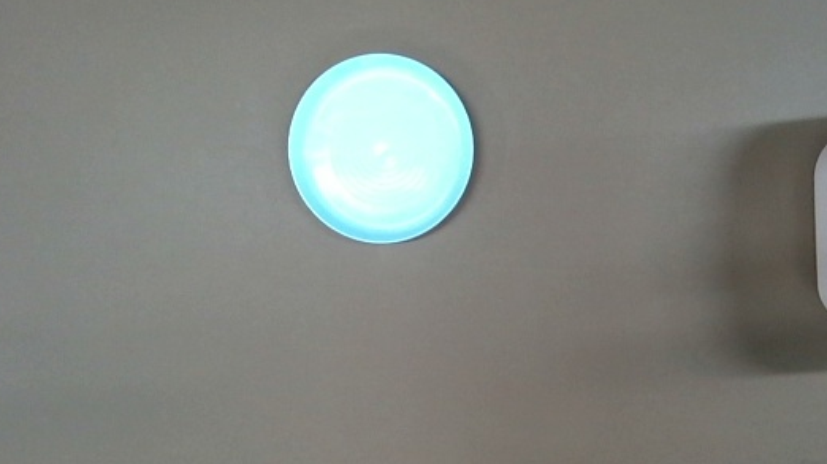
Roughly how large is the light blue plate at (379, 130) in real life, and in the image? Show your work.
Physical span: about 18.5 cm
Edge pixels: (381, 54), (381, 243)
Span in the image = 243 - 54 = 189 px
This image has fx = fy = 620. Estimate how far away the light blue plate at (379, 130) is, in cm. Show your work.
Depth = focal length * physical span / span in the image = 620 * 18.5 / 189 = 60.7 cm
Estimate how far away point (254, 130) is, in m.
0.627
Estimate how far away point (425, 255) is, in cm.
63.6
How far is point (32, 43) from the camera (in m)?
0.625
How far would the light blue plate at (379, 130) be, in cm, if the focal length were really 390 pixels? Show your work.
Depth = focal length * physical span / span in the image = 390 * 18.5 / 189 = 38.2 cm
